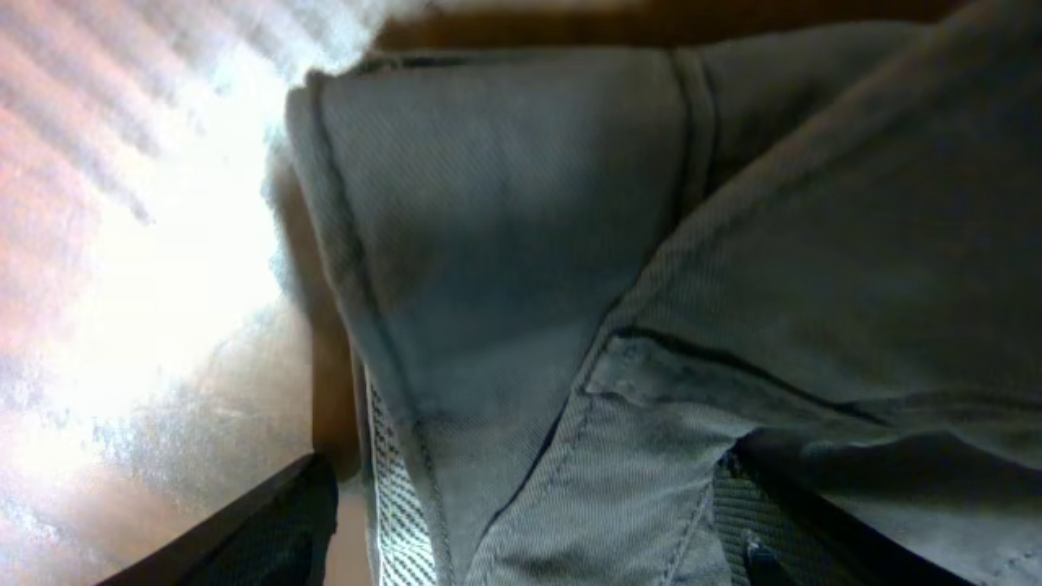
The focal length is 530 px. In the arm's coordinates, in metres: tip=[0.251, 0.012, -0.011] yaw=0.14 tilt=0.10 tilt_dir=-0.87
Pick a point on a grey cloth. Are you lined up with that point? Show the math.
Grey cloth: pixel (678, 249)
Where the gripper would land: (519, 480)
Gap right in the picture ≈ 0.021 m
Gap up in the picture ≈ 0.047 m
Picture right, in the arm's axes = (cos(yaw), sin(yaw)) = (cos(0.14), sin(0.14)) = (0.990, 0.140)
Picture up, in the arm's axes = (-sin(yaw), cos(yaw)) = (-0.140, 0.990)
Move = gap right × picture right + gap up × picture up = 0.021 × (0.990, 0.140) + 0.047 × (-0.140, 0.990) = (0.014, 0.049) m
Target = tip + move = (0.251, 0.012) + (0.014, 0.049) = (0.265, 0.061) m
Length of the move = √(0.014² + 0.049²) = 0.051 m
Lined up (within 0.02 m)? 0.051 ≥ 0.02, so no
